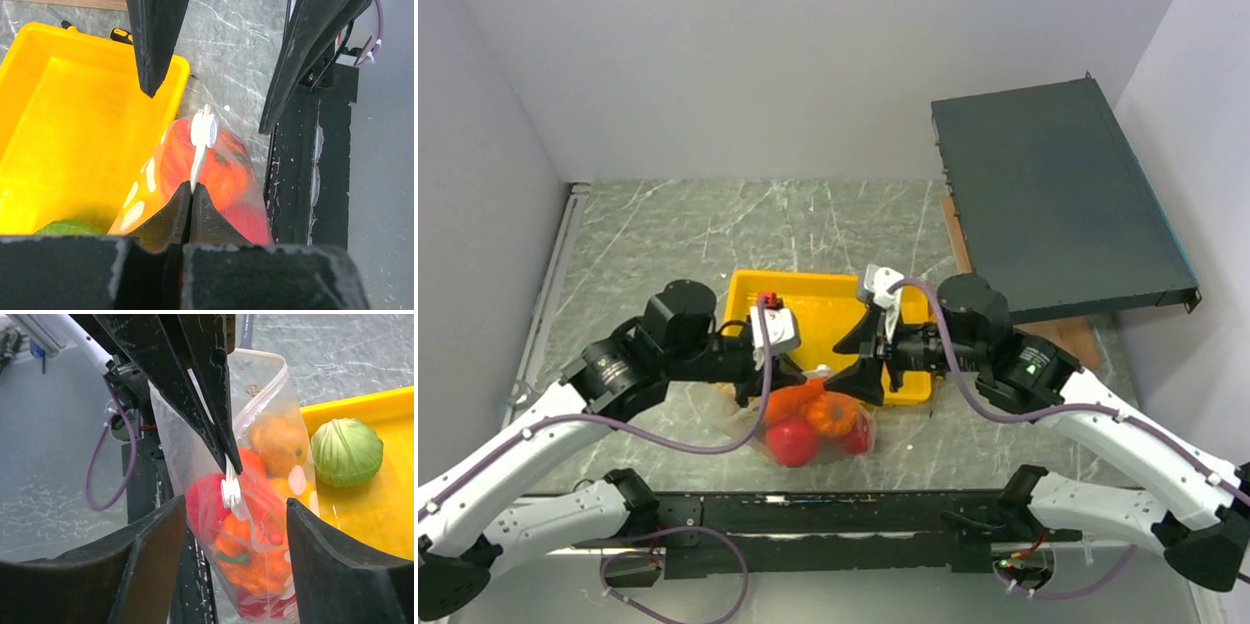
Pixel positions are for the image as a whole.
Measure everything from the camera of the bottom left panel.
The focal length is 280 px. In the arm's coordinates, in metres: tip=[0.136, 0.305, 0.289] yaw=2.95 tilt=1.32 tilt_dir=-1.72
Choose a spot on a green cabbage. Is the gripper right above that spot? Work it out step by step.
Green cabbage: pixel (345, 452)
Going straight down, the gripper lands at: (234, 503)
Gap right in the image ≈ 0.103 m
Gap up in the image ≈ 0.125 m
Image right, in the arm's axes = (cos(yaw), sin(yaw)) = (cos(2.95), sin(2.95)) = (-0.982, 0.190)
Image up, in the arm's axes = (-sin(yaw), cos(yaw)) = (-0.190, -0.982)
Move = gap right × image right + gap up × image up = 0.103 × (-0.982, 0.190) + 0.125 × (-0.190, -0.982) = (-0.125, -0.103) m
Target = tip + move = (0.136, 0.305) + (-0.125, -0.103) = (0.011, 0.202) m
Length of the move = √((-0.125)² + (-0.103)²) = 0.162 m
Lined up (within 0.02 m)? 0.162 ≥ 0.02, so no
